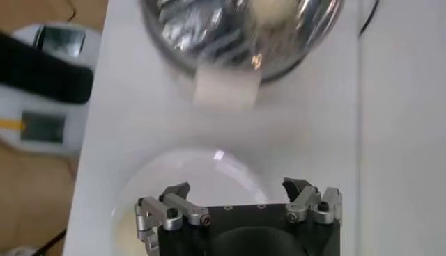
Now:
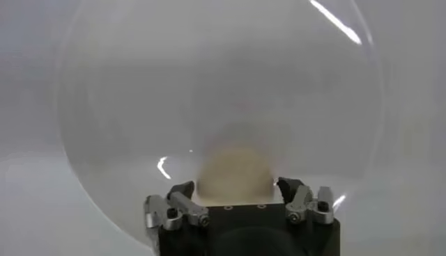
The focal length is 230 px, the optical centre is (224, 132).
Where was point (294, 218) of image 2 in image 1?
on the gripper
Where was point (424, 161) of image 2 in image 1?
out of view
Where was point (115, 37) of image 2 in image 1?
[139, 187]
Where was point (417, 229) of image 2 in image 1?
out of view
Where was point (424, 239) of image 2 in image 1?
out of view
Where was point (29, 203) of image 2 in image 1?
out of view
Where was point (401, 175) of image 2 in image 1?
out of view
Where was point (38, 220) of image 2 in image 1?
out of view
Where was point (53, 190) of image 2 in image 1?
out of view
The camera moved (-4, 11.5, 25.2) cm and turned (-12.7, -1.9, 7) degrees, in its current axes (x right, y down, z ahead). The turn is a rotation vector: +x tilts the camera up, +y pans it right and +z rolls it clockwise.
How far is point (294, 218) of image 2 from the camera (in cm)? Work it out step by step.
In image 1: it moves with the camera, so can't triangulate
Estimated depth ≈ 14.8 cm
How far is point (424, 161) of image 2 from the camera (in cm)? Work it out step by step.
In image 1: out of view, so can't triangulate
Estimated depth ≈ 28.5 cm
